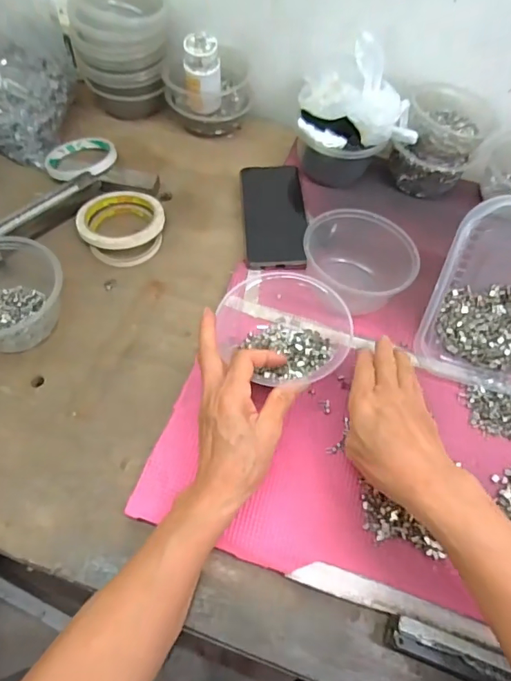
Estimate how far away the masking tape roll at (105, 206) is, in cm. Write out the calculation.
Edges: (75, 226), (165, 215)
True span ≈ 10.4 cm
Span in the image = √((165 - 75)² + (226 - 215)²) = 91 px
Focal length ≈ 480 px
Depth = focal length × true span / span in the image = 480 × 10.4 / 91 = 54.9 cm
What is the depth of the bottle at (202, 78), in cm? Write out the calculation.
Edges: (201, 31), (204, 114)
True span ≈ 10.2 cm
Span in the image = √((204 - 201)² + (114 - 31)²) = 83 px
Depth = focal length × true span / span in the image = 480 × 10.2 / 83 = 59.0 cm
